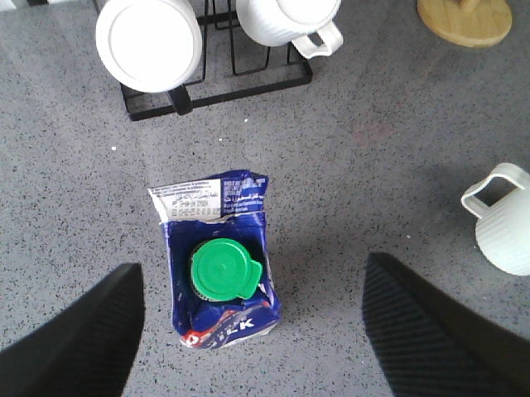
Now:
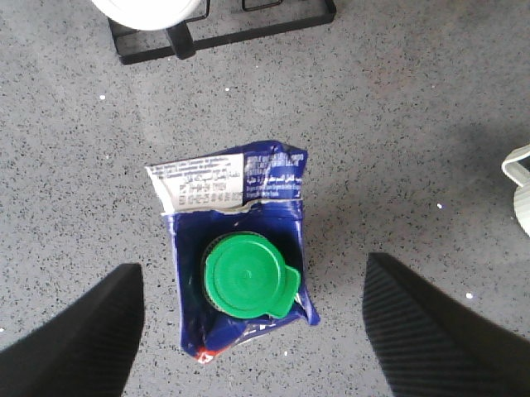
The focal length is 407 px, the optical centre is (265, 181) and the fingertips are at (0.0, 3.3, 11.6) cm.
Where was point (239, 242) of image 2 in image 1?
[216, 244]
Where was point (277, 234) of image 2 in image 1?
[247, 239]
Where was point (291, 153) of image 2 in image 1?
[256, 178]
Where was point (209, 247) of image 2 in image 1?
[194, 250]
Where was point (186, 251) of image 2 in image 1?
[177, 252]
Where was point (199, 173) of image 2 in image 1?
[187, 193]
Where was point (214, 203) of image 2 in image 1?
[199, 216]
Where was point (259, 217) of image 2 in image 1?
[233, 227]
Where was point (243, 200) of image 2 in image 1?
[221, 214]
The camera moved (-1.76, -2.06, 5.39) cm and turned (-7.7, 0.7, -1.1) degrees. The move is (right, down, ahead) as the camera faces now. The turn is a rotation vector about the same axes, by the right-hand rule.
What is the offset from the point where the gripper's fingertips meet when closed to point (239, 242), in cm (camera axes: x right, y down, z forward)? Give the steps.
In image 1: (216, 244)
Lens distortion: small
Without the rotation = (216, 244) rotated by (7.7, -0.7, 1.1) degrees = (211, 188)
Disparity in y = 188 - 242 = -54 px
Pixels from centre = 188 - 181 = 7 px
Depth = (focal length * move down - pixels from centre * move ahead) / disparity = (407 * (-2.06) - 7 * 5.39) / (-54) = (-838.42 - 37.73) / (-54) = -876.15 / (-54) = 16.2 cm
Right of the camera = (x - centre x) * depth / focal length = (239 - 265) * 16.2 / 407 = -1.0 cm
Down from the camera = (y - centre y) * depth / focal length = (242 - 181) * 16.2 / 407 = 2.4 cm
Offset = (right, down, depth) - fingertips = (-1.0, 2.4, 16.2) - (0.0, 3.3, 11.6) = (-1.0, -0.9, 4.6) cm
Between the fingers? no
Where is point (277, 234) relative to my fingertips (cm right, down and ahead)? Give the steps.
In image 1: (247, 239)
Lens distortion: small
Without the rotation = (247, 239) rotated by (7.7, -0.7, 1.1) degrees = (242, 184)
Disparity in y = 184 - 234 = -50 px
Pixels from centre = 184 - 181 = 3 px
Depth = (focal length * move down - pixels from centre * move ahead) / disparity = (407 * (-2.06) - 3 * 5.39) / (-50) = (-838.42 - 16.17) / (-50) = -854.59 / (-50) = 17.1 cm
Right of the camera = (x - centre x) * depth / focal length = (277 - 265) * 17.1 / 407 = 0.5 cm
Down from the camera = (y - centre y) * depth / focal length = (234 - 181) * 17.1 / 407 = 2.2 cm
Offset = (right, down, depth) - fingertips = (0.5, 2.2, 17.1) - (0.0, 3.3, 11.6) = (0.5, -1.1, 5.5) cm
Between the fingers? no
